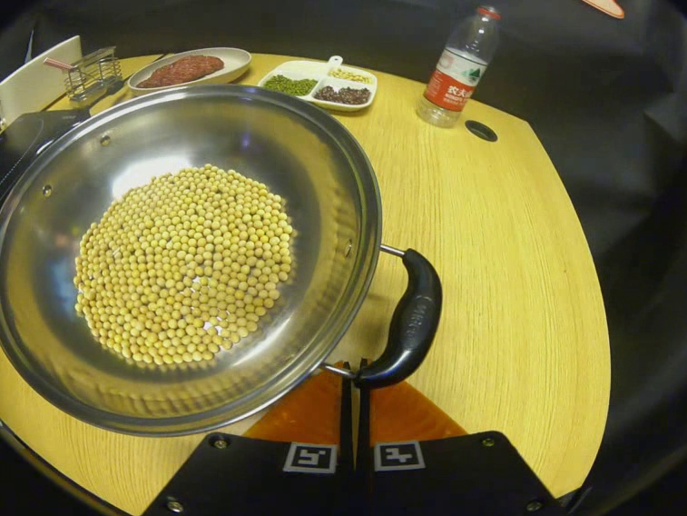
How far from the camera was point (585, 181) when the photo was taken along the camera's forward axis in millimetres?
453

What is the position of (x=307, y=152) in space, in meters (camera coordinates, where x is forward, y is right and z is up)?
(0.191, -0.026, 0.083)

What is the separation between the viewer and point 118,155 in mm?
184

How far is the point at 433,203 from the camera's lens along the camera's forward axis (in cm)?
25.8

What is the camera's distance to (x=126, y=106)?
169 mm

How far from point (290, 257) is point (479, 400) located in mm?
167

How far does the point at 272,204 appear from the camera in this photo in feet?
0.675

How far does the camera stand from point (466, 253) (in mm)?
229

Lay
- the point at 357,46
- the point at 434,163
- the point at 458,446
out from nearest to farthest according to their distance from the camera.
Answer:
the point at 458,446 → the point at 434,163 → the point at 357,46

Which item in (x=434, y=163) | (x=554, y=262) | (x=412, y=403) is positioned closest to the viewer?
(x=412, y=403)

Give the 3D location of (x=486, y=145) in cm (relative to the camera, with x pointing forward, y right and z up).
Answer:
(34.3, 19.8, 17.4)

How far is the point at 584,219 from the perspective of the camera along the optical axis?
0.495m

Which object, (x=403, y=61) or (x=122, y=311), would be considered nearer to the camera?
(x=122, y=311)

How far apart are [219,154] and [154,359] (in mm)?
184

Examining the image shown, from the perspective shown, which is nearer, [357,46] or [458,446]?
[458,446]

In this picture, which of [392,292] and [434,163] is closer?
[392,292]

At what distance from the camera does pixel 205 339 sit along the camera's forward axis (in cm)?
15.1

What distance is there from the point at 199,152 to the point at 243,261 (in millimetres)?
124

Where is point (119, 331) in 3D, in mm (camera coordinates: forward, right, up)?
(139, -140, -54)

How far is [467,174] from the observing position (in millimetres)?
294

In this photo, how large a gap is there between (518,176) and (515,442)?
0.336 meters

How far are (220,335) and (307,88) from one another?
1.156ft

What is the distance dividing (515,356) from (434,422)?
0.452 feet
